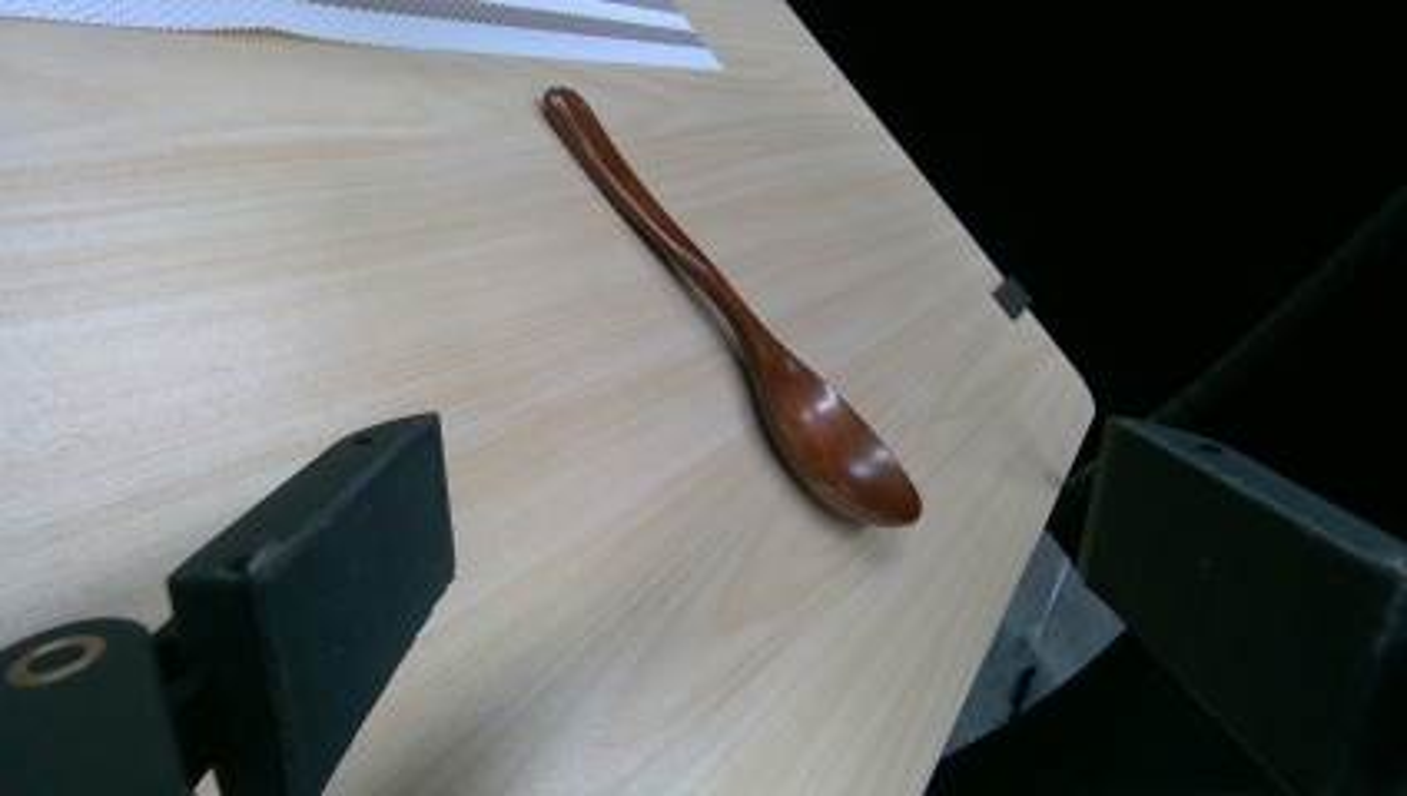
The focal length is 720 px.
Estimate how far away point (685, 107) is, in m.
0.307
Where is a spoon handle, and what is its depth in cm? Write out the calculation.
Position in the image: (572, 124)
Endpoints: (549, 90), (759, 355)
Span in the image = √((759 − 549)² + (355 − 90)²) = 338 px
True span ≈ 11.2 cm
Distance = focal length × true span ÷ span in the image = 720 × 11.2 ÷ 338 = 23.9 cm
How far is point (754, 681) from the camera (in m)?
0.172
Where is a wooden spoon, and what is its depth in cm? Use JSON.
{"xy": [841, 462], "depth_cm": 21.4}
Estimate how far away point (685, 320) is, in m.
0.229
